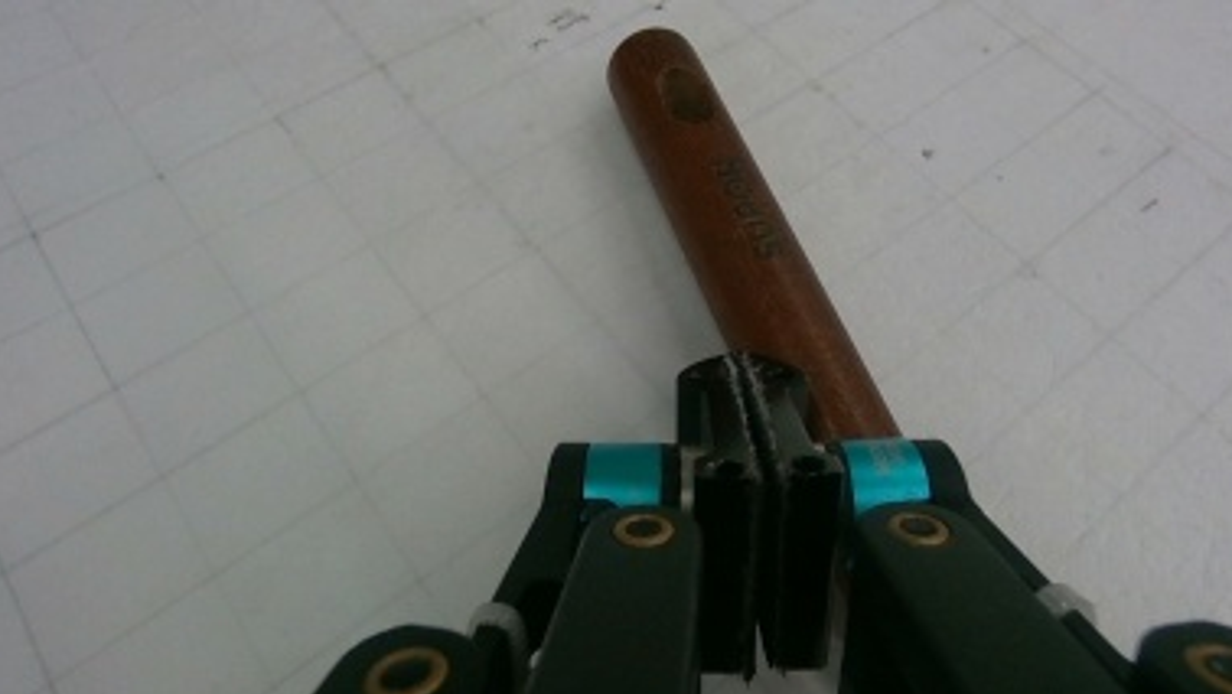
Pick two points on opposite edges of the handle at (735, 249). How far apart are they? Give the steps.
True size ≈ 1.8 cm
Endpoints: (692, 273), (787, 222)
Size in pixels = √((787 − 692)² + (273 − 222)²) = 108 px
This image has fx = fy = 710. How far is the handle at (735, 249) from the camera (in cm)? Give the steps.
Distance from the camera = focal length × true size ÷ size in pixels = 710 × 1.8 ÷ 108 = 11.8 cm
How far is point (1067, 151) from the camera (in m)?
0.145
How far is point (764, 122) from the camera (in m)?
0.146
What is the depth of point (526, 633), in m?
0.069
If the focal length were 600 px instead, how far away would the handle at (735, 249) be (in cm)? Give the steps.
Distance from the camera = focal length × true size ÷ size in pixels = 600 × 1.8 ÷ 108 = 10.0 cm
